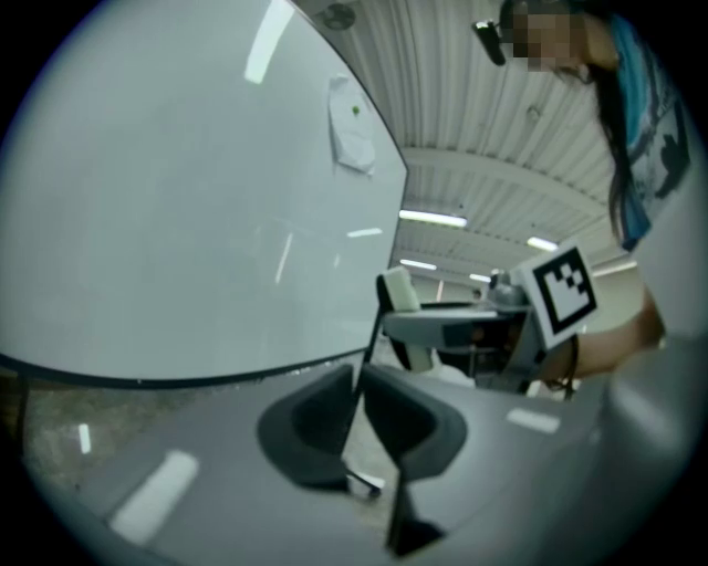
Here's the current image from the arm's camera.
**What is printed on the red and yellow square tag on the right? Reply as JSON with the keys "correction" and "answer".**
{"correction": "The square tag is black and white, not red and yellow.", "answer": "A blocky pattern inside a thick border"}

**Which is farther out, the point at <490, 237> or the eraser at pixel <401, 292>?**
point at <490, 237>

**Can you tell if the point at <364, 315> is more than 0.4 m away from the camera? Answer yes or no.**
yes

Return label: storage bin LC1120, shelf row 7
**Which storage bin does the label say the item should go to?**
The label says it should go to storage bin LC1120.

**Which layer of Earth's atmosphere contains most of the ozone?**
The stratosphere

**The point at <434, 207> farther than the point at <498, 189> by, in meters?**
1.07

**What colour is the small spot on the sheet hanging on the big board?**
The small spot on the sheet is green.

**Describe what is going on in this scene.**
A gripper with dark jaws is in front of a large whiteboard in a room with a ridged ceiling and strip lights. On the right, a person leans in near a second gripper-like device that carries a square patterned tag.

